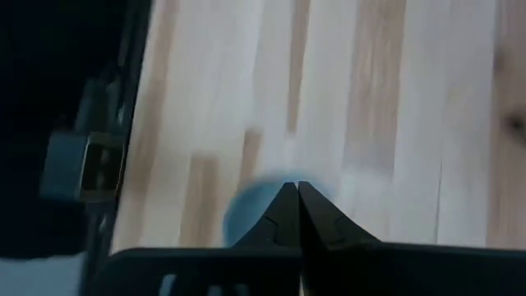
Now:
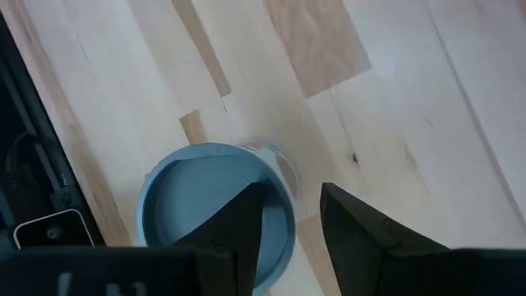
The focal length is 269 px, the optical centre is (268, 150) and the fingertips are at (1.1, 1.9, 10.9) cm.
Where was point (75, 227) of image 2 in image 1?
[116, 161]
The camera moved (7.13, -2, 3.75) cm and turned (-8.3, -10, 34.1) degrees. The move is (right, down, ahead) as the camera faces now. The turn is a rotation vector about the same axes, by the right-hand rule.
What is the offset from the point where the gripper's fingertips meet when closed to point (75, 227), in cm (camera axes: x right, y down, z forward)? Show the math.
Match in image 1: (116, 161)
Lens distortion: small
With the camera's turn undone = (116, 161) rotated by (8.3, 10, -34.1) degrees = (190, 188)
Shift in x = 190 - 75 = 115 px
Pixels from centre = 190 - 268 = -78 px
Depth = (focal length × move right - pixels from centre × move ahead) / shift = (269 × 7.13 - (-78) × 3.75) / 115 = (1917.97 - (-292.5)) / 115 = 2210.47 / 115 = 19.2 cm
Right of the camera ≈ -14.0 cm
Down from the camera ≈ 5.6 cm
Offset = (right, down, depth) - fingertips = (-14.0, 5.6, 19.2) - (1.1, 1.9, 10.9) = (-15.1, 3.7, 8.3) cm
Is that point where the fingertips would close? no
